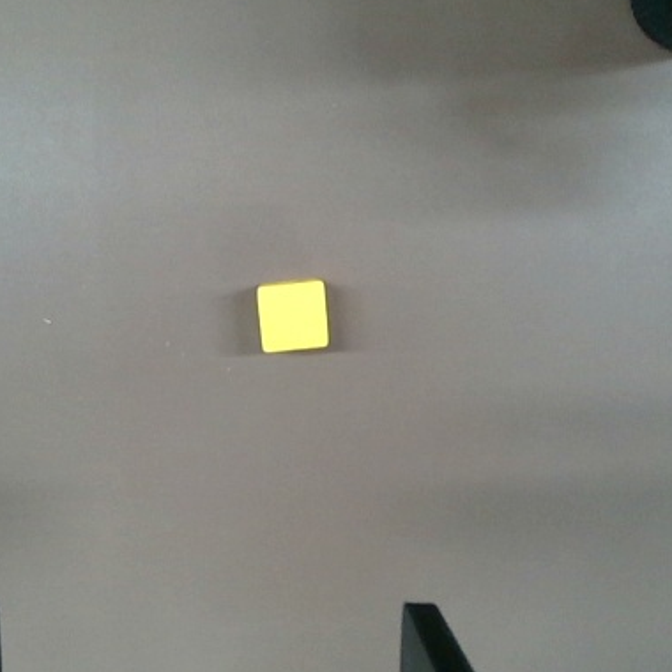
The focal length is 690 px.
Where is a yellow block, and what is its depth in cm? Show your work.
Pixel: (292, 306)
Opposite edges: (289, 281), (296, 348)
Size in the image = √((296 − 289)² + (348 − 281)²) = 67 px
Physical size ≈ 5.0 cm
Distance = focal length × physical size ÷ size in the image = 690 × 5.0 ÷ 67 = 51.5 cm
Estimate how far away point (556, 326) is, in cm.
55.0
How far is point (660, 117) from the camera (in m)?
0.52
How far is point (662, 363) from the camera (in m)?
0.55
